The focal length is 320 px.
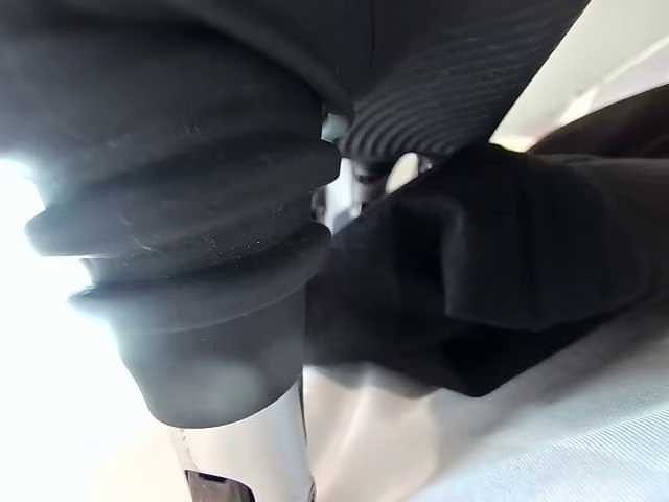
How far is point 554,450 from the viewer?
0.304 ft

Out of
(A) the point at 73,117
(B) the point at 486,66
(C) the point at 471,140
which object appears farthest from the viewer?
(C) the point at 471,140

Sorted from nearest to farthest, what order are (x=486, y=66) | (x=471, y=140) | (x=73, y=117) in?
(x=73, y=117), (x=486, y=66), (x=471, y=140)

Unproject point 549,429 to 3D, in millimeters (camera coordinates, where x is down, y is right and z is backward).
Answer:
(50, 68, -95)

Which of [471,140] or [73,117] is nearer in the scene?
[73,117]

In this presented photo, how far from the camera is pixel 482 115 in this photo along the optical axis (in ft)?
0.239

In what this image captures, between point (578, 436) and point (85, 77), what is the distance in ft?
0.439

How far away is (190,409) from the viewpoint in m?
0.064

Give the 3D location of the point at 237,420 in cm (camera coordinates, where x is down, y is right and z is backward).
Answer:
(3.4, -1.9, -6.7)

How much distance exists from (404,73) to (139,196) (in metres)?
0.047

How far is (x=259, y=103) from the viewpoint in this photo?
43 millimetres

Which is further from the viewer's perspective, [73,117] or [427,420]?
[427,420]

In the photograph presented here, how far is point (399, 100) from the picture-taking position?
6.3cm

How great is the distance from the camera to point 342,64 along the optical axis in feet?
0.156

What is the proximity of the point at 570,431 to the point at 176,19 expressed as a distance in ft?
0.427

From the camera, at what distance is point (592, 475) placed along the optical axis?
83 mm

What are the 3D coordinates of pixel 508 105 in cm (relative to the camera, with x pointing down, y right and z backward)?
(-3.7, 4.3, -7.4)

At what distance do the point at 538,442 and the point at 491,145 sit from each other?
0.089m

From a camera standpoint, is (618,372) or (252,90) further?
(618,372)

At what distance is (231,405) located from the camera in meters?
0.065

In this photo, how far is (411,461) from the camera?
10.3 cm

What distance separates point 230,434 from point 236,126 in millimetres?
62
